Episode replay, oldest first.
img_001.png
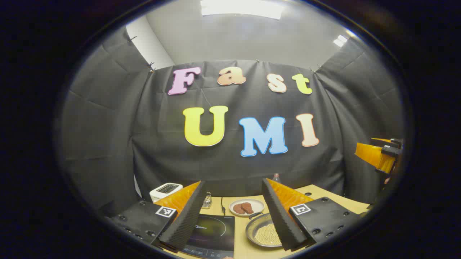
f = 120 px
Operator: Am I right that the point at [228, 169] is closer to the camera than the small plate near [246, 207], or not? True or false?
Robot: False.
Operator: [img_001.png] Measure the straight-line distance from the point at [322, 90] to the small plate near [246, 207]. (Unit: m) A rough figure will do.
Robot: roughly 1.36m
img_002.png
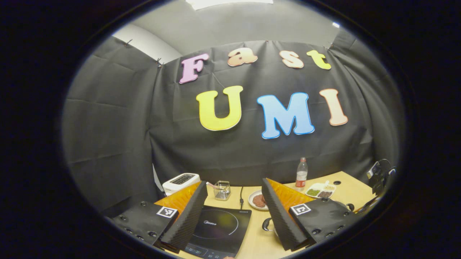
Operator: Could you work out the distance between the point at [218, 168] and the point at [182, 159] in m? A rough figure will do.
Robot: Estimated: 0.30m.
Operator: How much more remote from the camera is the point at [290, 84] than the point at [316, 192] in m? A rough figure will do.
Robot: 0.28m behind.
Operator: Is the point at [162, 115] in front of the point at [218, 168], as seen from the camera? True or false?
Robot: False.
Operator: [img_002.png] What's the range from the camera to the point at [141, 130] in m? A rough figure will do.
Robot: I'd say 0.76m.
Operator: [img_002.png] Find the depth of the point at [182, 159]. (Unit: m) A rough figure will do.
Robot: It's 0.81m away.
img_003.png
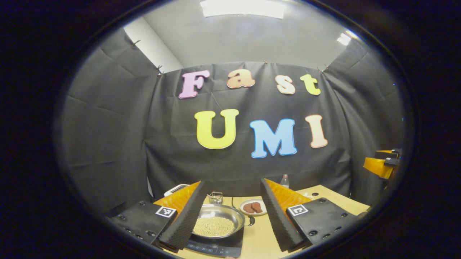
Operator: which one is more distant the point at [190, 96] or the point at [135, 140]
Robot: The point at [190, 96] lies farther out.
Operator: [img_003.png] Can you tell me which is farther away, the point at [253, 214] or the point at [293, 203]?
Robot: The point at [253, 214] is more distant.
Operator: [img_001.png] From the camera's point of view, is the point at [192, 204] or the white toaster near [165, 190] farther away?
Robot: It's the white toaster near [165, 190].
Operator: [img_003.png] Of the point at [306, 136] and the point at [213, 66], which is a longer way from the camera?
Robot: It would be the point at [213, 66].
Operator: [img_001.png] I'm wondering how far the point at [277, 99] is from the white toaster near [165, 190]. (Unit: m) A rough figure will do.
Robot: Straight line: 1.11m.
